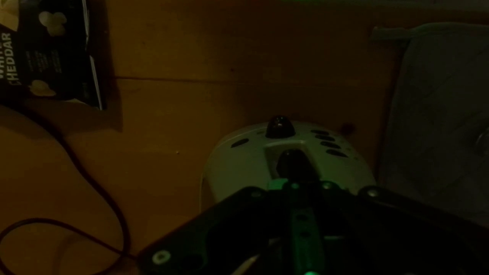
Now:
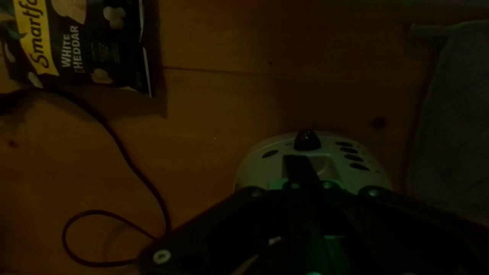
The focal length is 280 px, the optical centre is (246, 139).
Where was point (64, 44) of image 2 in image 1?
out of view
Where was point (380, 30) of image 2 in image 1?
[342, 34]
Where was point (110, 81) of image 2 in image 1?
[53, 93]
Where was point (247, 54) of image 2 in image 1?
[206, 61]
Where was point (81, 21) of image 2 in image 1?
[14, 28]
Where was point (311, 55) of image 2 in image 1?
[273, 60]
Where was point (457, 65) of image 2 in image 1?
[421, 68]
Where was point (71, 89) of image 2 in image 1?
[13, 104]
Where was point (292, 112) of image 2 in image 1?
[258, 120]
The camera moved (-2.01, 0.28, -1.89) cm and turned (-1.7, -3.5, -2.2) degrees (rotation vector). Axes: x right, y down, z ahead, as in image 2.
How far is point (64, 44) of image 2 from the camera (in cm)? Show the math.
In image 1: out of view, so can't triangulate
Depth ≈ 26.0 cm
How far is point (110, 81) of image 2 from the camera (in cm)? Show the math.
In image 1: (53, 93)
Lens distortion: small
With the camera's turn undone = (53, 93) rotated by (1.7, 3.5, 2.2) degrees = (78, 80)
Shift in x = 78 - 110 = -32 px
Pixels from centre = 78 - 246 = -168 px
Depth = (focal length × move right - pixels from centre × move ahead) / shift = (280 × (-2.01) - (-168) × (-1.89)) / (-32) = (-562.8 - 317.52) / (-32) = -880.32 / (-32) = 27.5 cm
